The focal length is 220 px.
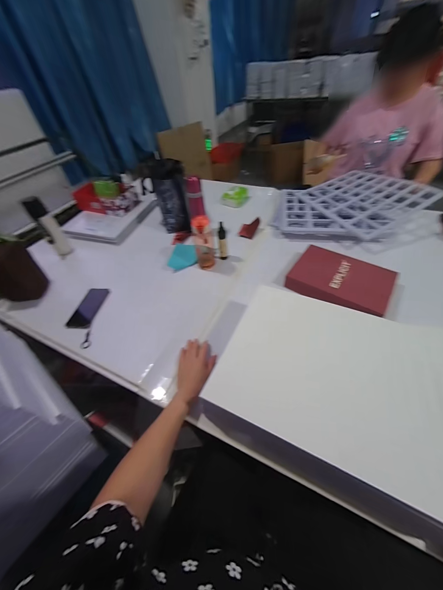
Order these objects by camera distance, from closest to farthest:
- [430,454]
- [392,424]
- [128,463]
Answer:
[128,463]
[430,454]
[392,424]

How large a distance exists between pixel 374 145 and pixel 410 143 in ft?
0.515

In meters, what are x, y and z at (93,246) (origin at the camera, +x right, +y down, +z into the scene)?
(-0.589, -0.220, 0.998)

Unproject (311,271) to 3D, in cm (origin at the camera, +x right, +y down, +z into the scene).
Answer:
(31.2, -8.1, 75.1)

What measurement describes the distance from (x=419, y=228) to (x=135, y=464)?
1410 millimetres

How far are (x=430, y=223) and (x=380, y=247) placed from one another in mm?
368

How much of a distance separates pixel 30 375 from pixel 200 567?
1.659 feet

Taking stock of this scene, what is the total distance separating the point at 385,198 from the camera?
94.2 cm

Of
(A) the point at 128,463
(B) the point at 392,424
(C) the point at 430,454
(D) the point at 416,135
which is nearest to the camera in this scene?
(A) the point at 128,463

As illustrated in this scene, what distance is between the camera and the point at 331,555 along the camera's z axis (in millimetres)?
504

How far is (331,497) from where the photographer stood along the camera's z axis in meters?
0.431

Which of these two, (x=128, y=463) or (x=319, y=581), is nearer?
(x=128, y=463)

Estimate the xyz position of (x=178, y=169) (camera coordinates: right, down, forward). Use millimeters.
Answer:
(-181, -526, 914)

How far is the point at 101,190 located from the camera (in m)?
1.213

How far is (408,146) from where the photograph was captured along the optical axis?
1.048 meters

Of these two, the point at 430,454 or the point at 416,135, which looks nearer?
the point at 430,454

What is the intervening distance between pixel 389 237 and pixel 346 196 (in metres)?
0.291

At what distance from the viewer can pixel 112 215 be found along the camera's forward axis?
111.9 centimetres

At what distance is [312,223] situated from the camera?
38.34 inches

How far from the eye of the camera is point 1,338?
51.6 cm

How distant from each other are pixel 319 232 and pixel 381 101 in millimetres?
707

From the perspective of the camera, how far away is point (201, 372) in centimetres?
53.6

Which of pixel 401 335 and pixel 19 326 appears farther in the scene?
pixel 19 326
